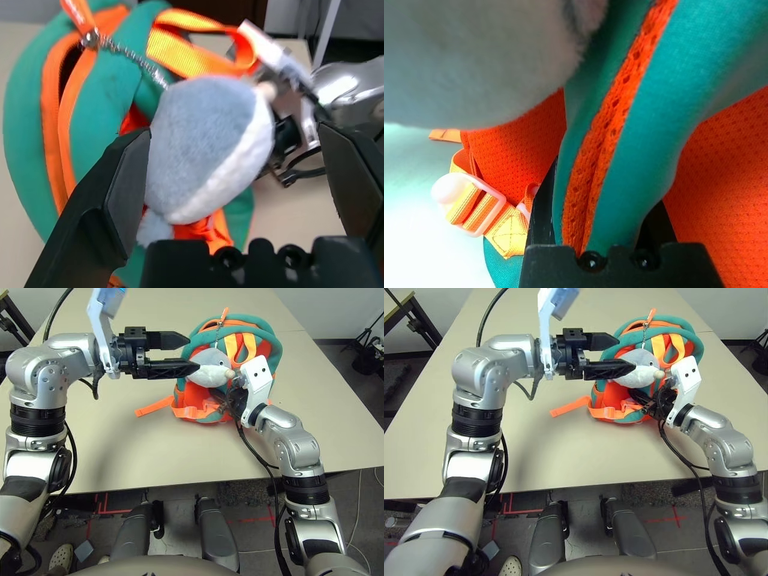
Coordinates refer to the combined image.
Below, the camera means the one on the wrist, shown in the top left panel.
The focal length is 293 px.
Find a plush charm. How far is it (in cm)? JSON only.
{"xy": [205, 145], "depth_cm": 13.5}
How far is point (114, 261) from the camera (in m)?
0.085
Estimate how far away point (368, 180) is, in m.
0.082
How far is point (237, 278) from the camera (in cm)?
5.9
